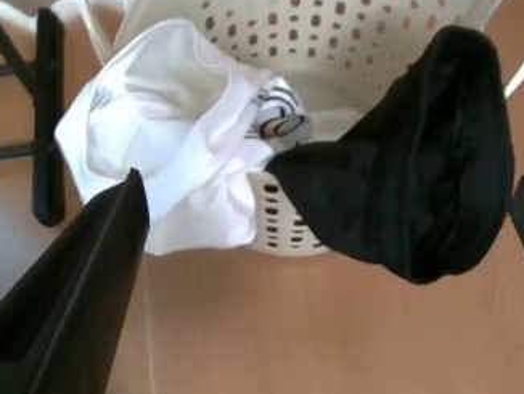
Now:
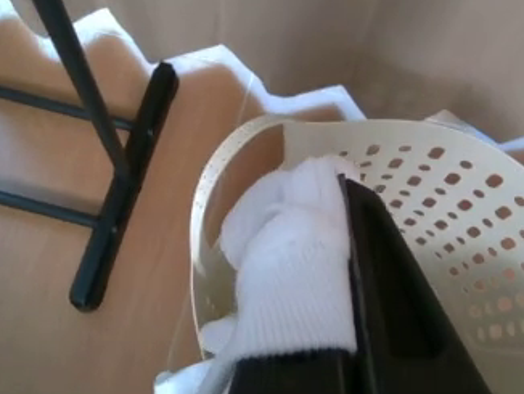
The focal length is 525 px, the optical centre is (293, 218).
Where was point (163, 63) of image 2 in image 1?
[42, 10]
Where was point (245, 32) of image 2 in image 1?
out of view
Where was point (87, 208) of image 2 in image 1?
[22, 141]
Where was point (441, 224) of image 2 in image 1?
[315, 19]
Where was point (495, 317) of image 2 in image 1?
[390, 74]
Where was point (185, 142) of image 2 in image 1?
[87, 67]
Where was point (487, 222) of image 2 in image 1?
out of view
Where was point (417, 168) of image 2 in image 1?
out of view
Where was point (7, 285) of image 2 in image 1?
out of view
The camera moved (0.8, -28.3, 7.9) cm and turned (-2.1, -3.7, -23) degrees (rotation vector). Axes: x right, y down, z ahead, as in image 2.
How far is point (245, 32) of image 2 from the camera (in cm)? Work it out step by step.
In image 1: out of view, so can't triangulate
Depth by eye ≈ 77.7 cm
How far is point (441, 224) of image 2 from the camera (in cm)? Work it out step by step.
In image 1: (315, 19)
Lens distortion: small
Without the rotation = (315, 19) rotated by (2.1, 3.7, 23) degrees = (431, 27)
Disparity in y = 27 - 224 = -197 px
Pixels from centre = 27 - 218 = -191 px
Depth = (focal length · move down - pixels from centre · move ahead) / disparity = (525 · (-28.3) - (-191) · 7.9) / (-197) = (-14857.5 - (-1508.9)) / (-197) = -13348.6 / (-197) = 67.8 cm
